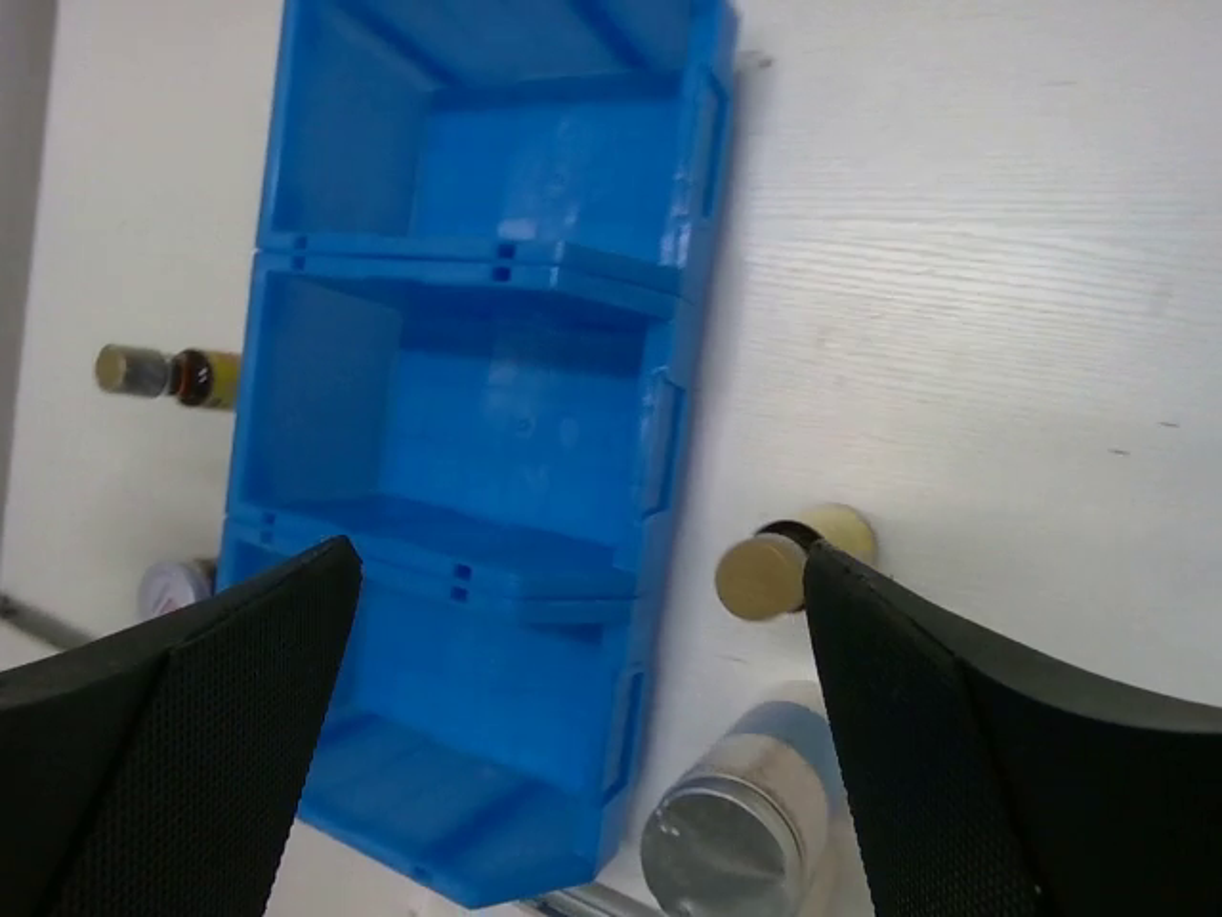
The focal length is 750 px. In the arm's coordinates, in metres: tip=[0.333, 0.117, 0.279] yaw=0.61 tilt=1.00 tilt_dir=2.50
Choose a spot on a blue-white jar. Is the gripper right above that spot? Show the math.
Blue-white jar: at (736, 831)
Going straight down, the gripper lands at: (751, 530)
Gap right in the image ≈ -0.005 m
Gap up in the image ≈ -0.104 m
Image right, in the arm's axes = (cos(yaw), sin(yaw)) = (cos(0.61), sin(0.61)) = (0.820, 0.573)
Image up, in the arm's axes = (-sin(yaw), cos(yaw)) = (-0.573, 0.820)
Move = gap right * image right + gap up * image up = -0.005 * (0.820, 0.573) + (-0.104) * (-0.573, 0.820) = (0.055, -0.088) m
Target = tip + move = (0.333, 0.117) + (0.055, -0.088) = (0.388, 0.029) m
Length of the move = sqrt(0.055^2 + (-0.088)^2) = 0.104 m
Lined up (within 0.02 m)? 0.104 >= 0.02, so no
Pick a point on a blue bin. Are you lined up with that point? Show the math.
Blue bin: at (478, 268)
Going straight down, the gripper lands at: (751, 530)
Gap right in the image ≈ -0.142 m
Gap up in the image ≈ 0.119 m
Image right, in the arm's axes = (cos(yaw), sin(yaw)) = (cos(0.61), sin(0.61)) = (0.820, 0.573)
Image up, in the arm's axes = (-sin(yaw), cos(yaw)) = (-0.573, 0.820)
Move = gap right * image right + gap up * image up = -0.142 * (0.820, 0.573) + 0.119 * (-0.573, 0.820) = (-0.185, 0.016) m
Target = tip + move = (0.333, 0.117) + (-0.185, 0.016) = (0.148, 0.133) m
Length of the move = sqrt((-0.185)^2 + 0.016^2) = 0.186 m
Lined up (within 0.02 m)? 0.186 >= 0.02, so no
